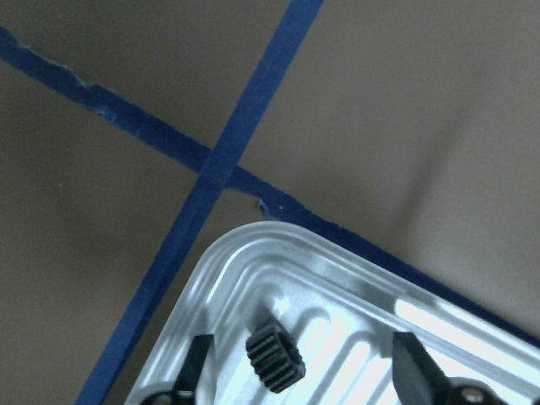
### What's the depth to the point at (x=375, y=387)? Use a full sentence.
The point at (x=375, y=387) appears at a camera distance of 0.159 meters.

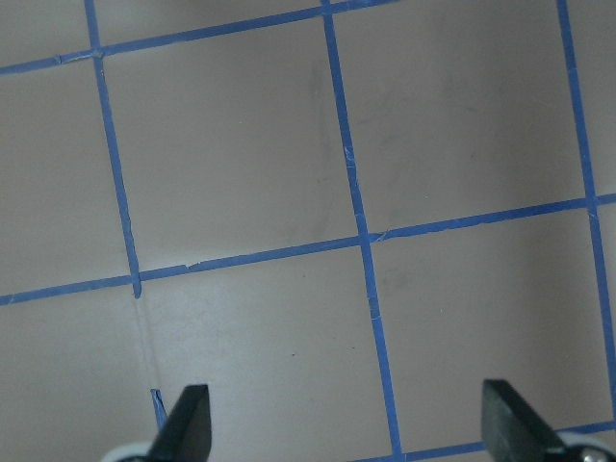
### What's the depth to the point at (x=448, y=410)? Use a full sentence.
The point at (x=448, y=410) appears at a camera distance of 0.477 meters.

